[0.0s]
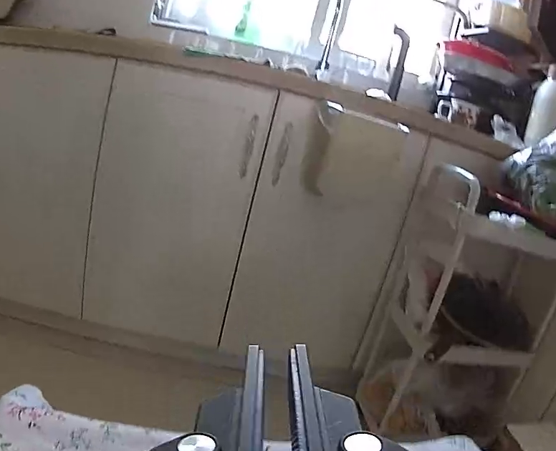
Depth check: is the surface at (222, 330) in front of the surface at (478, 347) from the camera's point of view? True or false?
false
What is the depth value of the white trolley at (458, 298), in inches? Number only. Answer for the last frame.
39
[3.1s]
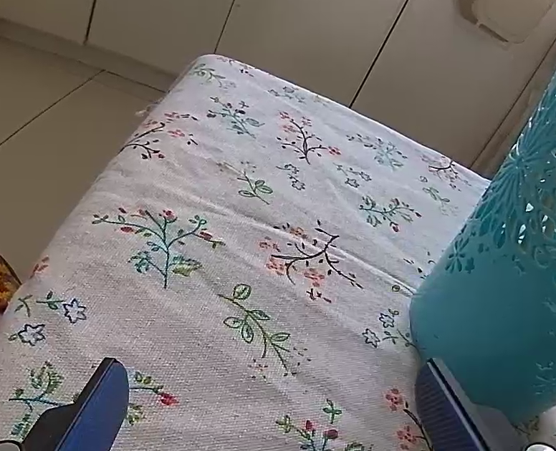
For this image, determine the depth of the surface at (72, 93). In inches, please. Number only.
40
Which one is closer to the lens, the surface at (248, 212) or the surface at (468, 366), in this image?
surface at (468, 366)
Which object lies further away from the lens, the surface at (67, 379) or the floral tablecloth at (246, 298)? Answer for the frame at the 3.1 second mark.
floral tablecloth at (246, 298)
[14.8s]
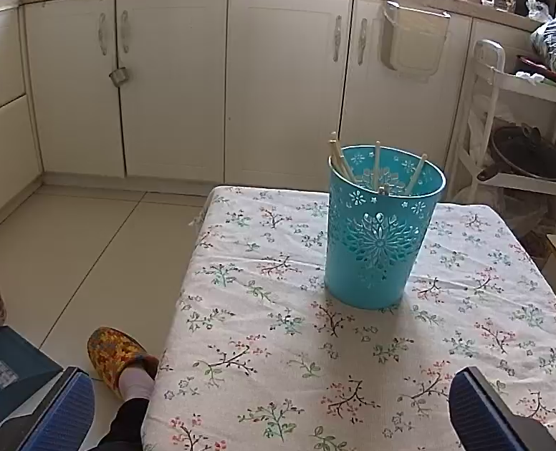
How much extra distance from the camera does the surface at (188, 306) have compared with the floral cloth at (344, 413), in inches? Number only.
4
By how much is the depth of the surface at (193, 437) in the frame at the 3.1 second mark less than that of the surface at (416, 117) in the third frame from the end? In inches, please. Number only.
33
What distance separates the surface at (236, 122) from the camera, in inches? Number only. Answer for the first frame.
37
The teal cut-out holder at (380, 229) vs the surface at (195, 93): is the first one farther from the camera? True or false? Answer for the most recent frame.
false
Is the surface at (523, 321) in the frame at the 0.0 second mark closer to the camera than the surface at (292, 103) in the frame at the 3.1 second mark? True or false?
false
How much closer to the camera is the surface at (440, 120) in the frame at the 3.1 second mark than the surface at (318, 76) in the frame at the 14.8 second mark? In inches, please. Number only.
9
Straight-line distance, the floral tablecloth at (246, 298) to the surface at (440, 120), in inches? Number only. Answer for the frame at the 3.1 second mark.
40
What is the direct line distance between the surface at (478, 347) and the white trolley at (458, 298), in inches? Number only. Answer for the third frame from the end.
5
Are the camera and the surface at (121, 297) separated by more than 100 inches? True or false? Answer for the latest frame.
false
